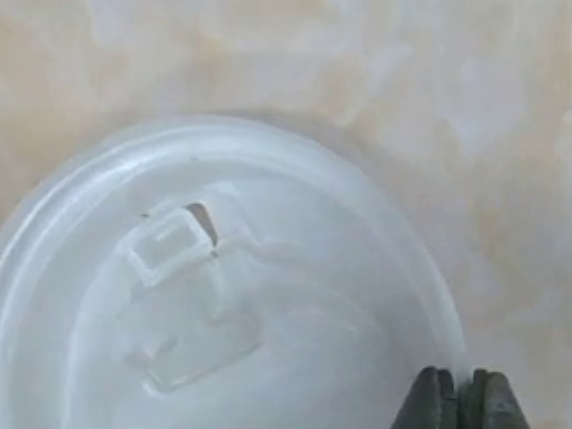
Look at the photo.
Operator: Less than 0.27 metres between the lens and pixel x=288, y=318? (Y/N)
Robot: Y
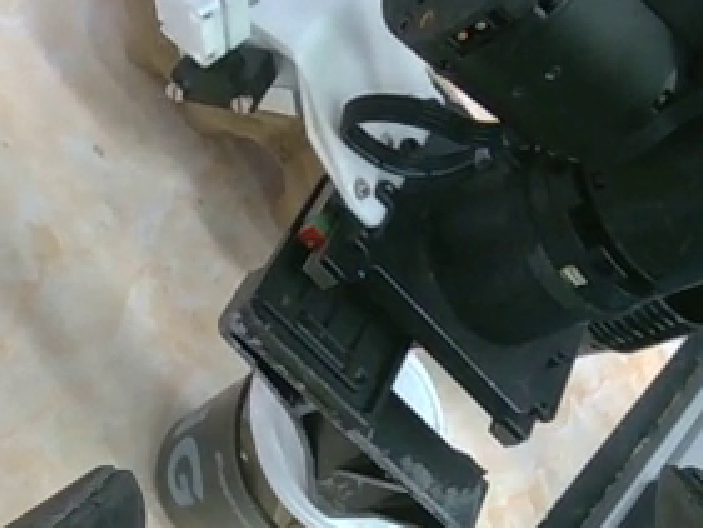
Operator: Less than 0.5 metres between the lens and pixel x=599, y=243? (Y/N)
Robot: Y
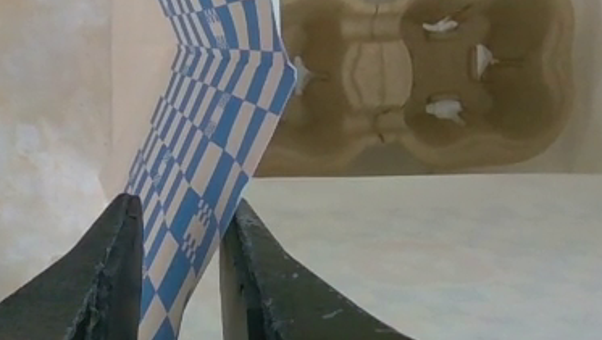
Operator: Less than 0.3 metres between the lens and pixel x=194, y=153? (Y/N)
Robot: Y
